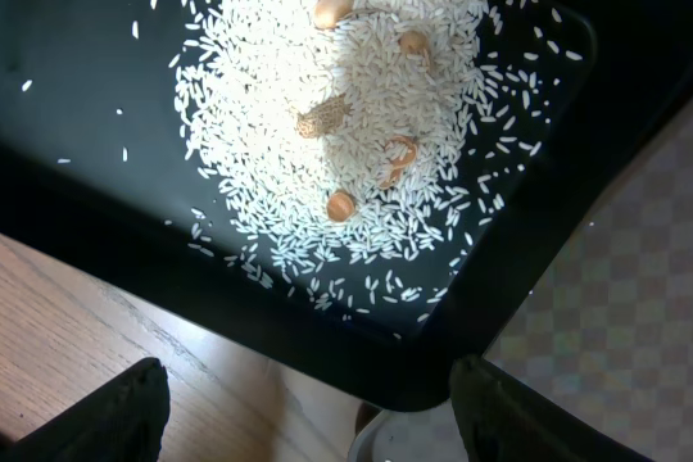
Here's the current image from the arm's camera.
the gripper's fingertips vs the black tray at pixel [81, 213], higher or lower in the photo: lower
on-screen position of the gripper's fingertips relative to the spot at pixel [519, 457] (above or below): above
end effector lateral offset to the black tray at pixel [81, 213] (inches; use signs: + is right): -4
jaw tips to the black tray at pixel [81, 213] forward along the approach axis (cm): 11
